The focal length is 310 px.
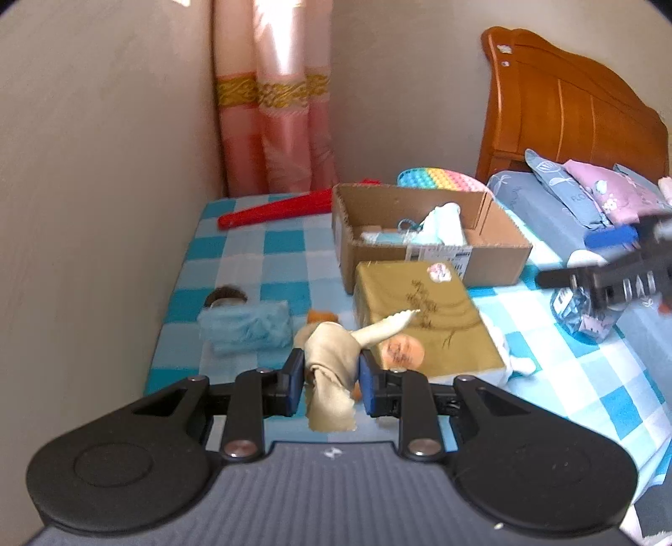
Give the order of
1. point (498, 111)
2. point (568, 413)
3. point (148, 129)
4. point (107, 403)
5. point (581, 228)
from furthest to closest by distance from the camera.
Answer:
point (498, 111), point (581, 228), point (148, 129), point (568, 413), point (107, 403)

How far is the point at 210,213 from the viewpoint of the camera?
1.607ft

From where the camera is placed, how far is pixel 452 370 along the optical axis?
19.8 centimetres

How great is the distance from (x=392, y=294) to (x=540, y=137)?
124.3 centimetres

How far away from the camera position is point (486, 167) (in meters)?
1.093

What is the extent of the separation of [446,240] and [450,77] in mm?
1035

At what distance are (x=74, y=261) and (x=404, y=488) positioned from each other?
0.741 feet

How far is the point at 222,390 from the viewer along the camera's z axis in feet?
0.301

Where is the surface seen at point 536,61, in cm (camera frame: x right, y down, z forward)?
(84.0, -91.3, 83.5)

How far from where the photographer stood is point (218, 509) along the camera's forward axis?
0.041 metres

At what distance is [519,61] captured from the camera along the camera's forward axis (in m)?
0.840

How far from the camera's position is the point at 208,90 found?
48.5cm

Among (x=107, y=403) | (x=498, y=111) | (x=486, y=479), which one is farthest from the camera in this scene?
(x=498, y=111)

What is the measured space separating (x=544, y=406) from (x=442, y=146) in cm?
122.1

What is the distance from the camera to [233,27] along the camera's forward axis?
0.429m

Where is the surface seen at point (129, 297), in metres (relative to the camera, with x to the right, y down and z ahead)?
(-0.184, 0.014, 0.238)

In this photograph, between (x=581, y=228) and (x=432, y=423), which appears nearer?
(x=432, y=423)

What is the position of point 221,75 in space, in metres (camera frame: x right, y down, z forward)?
(-0.220, -0.407, 0.491)

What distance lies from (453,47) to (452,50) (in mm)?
13

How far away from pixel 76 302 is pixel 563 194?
1260 millimetres

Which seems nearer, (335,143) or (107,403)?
(107,403)

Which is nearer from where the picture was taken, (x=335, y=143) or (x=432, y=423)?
(x=432, y=423)

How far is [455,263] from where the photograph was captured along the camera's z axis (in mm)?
324
